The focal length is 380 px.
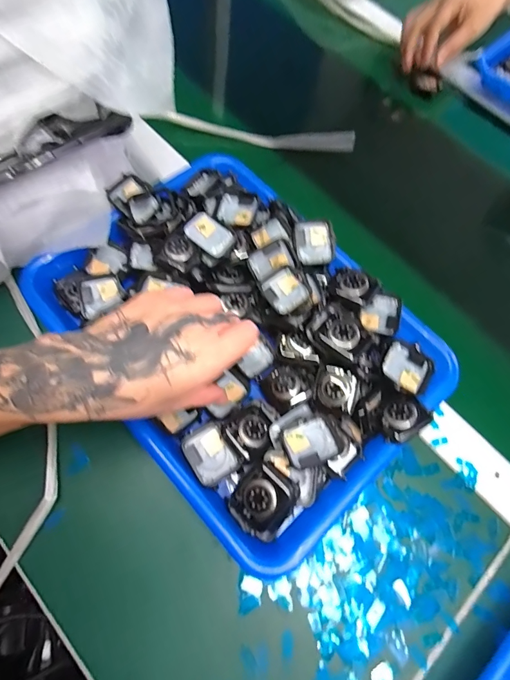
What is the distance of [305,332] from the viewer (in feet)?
1.06

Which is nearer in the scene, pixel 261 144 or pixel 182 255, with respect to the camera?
pixel 182 255

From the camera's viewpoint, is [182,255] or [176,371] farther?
[182,255]

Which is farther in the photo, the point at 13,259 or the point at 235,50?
the point at 235,50

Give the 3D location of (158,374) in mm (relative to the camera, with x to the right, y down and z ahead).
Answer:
(-61, 22, 242)

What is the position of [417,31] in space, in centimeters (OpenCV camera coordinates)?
(21.1, -40.1, 49.5)

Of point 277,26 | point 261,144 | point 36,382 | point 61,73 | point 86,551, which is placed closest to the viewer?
point 36,382

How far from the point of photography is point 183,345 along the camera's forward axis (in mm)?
249

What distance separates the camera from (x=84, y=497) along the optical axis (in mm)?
309

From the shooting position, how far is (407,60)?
508mm

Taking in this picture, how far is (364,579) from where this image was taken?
0.29 metres

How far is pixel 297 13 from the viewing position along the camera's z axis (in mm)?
671

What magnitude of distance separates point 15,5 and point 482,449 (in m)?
0.46

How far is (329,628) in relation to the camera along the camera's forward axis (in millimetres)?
280

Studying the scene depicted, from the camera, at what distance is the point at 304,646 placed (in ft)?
0.90

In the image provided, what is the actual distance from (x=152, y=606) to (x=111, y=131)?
365mm

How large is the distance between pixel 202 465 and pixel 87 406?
10.7 cm

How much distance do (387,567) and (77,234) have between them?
397mm

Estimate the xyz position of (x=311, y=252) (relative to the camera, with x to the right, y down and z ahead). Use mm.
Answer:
(54, -84, 366)

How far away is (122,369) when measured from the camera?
0.766 ft

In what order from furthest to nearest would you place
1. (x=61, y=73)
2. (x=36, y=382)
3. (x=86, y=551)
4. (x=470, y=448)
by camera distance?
(x=470, y=448) → (x=86, y=551) → (x=61, y=73) → (x=36, y=382)

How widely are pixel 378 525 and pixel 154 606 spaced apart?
18.6 cm

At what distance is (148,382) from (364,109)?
2.25 m
